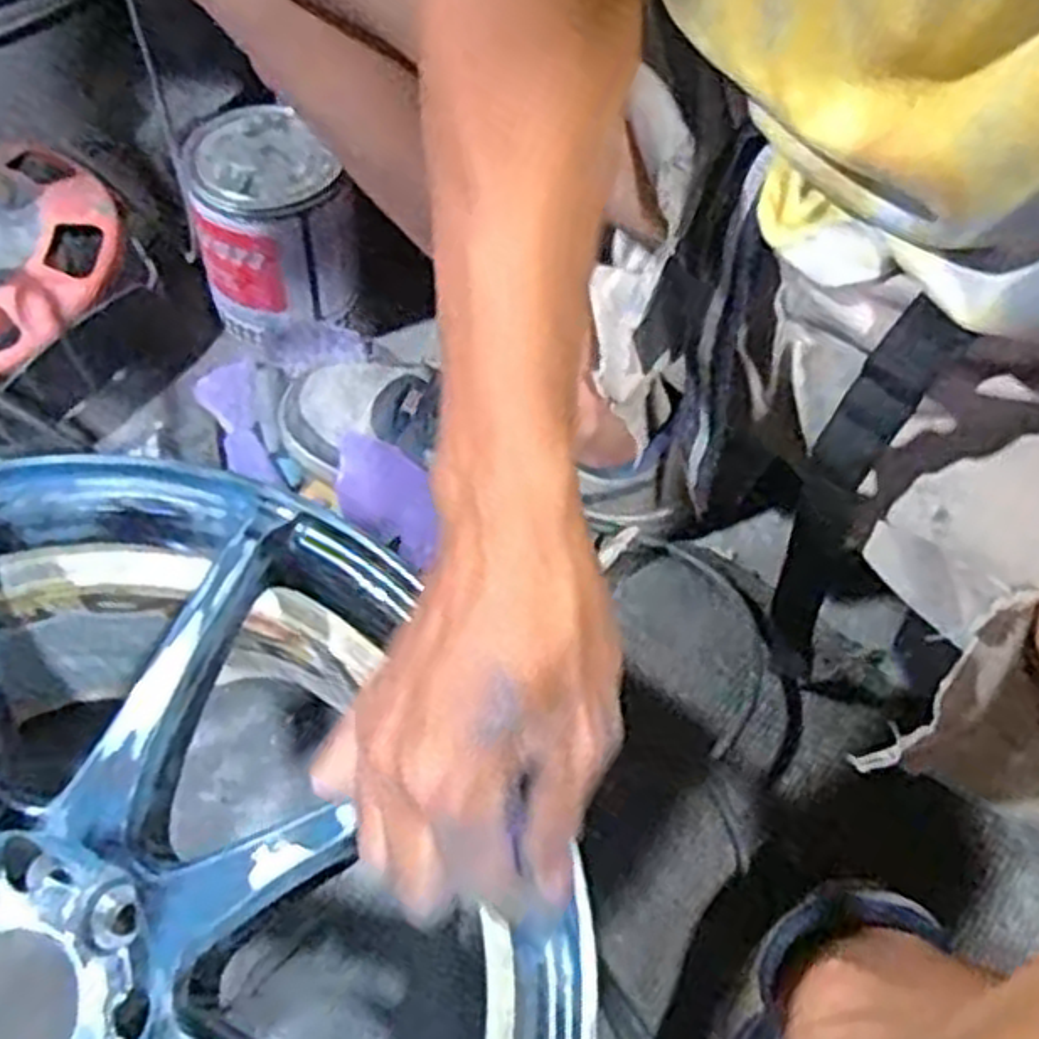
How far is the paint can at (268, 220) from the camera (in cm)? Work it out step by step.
Endpoints: (268, 104), (268, 335)
True size ≈ 15.6 cm
Apparent size = 335 - 104 = 231 px
Focal length ≈ 1060 px
Distance from the camera = focal length × true size / apparent size = 1060 × 15.6 / 231 = 71.6 cm
